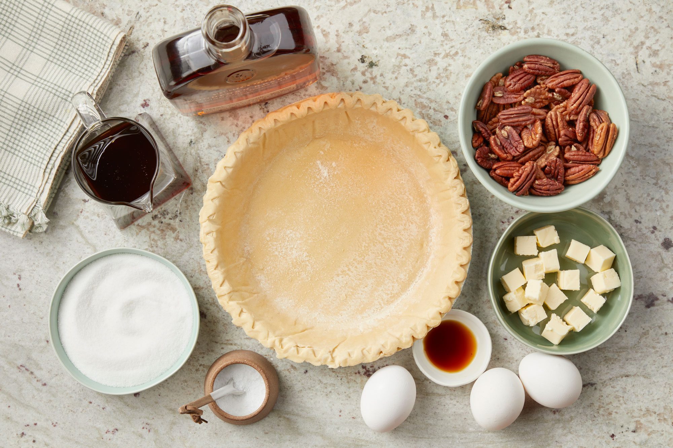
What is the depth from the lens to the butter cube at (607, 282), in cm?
84.6
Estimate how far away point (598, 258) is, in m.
0.848
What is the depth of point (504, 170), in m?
0.810
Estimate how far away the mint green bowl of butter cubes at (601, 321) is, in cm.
85.4
